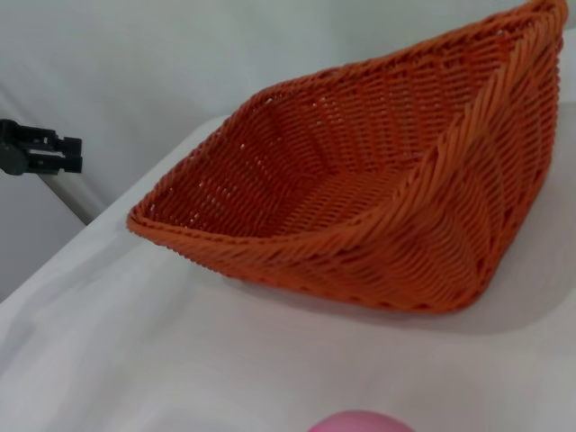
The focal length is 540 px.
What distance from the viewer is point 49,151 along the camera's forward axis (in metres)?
0.630

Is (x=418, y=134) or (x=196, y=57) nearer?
(x=418, y=134)

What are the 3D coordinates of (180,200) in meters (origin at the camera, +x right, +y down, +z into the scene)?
(-0.094, -0.015, 0.449)

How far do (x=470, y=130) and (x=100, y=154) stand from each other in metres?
1.284

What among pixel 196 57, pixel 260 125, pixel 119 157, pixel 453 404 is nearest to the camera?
pixel 453 404

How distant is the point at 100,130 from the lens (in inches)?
50.42

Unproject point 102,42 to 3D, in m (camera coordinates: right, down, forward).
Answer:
(-0.348, -0.318, 0.998)

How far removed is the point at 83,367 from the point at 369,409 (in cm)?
31.1

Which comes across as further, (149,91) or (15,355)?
(149,91)

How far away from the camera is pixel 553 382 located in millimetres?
230

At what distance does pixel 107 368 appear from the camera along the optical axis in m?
0.459

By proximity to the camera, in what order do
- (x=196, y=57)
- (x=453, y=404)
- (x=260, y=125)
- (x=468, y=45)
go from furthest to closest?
(x=196, y=57)
(x=260, y=125)
(x=468, y=45)
(x=453, y=404)

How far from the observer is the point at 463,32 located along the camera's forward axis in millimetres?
348

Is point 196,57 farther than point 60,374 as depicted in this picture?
Yes

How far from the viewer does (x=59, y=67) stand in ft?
3.864

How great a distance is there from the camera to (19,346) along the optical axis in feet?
2.018

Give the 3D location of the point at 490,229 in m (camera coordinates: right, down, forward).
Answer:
(0.102, 0.006, 0.283)

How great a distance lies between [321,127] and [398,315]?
0.717ft

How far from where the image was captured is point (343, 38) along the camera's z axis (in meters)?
0.657

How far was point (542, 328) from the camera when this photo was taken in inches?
10.00

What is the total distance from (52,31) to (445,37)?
0.958 metres

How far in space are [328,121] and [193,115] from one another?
1.847ft

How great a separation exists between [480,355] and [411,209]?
0.289 ft
